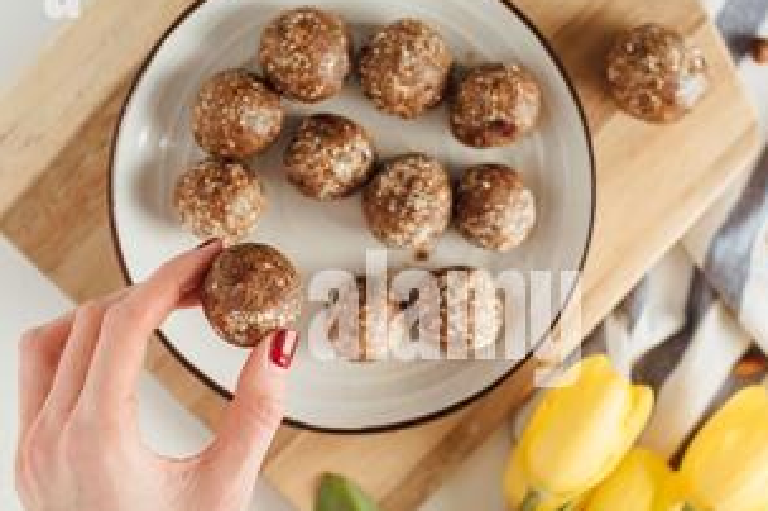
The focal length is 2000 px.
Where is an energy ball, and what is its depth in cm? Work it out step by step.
Position in the image: (655, 74)
Edges: (612, 49), (698, 99)
Size in the image = √((698 − 612)² + (99 − 49)²) = 99 px
True size ≈ 3.7 cm
Depth = focal length × true size / size in the image = 2000 × 3.7 / 99 = 74.7 cm
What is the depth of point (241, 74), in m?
0.74
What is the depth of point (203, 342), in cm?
76.0
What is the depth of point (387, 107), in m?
0.74
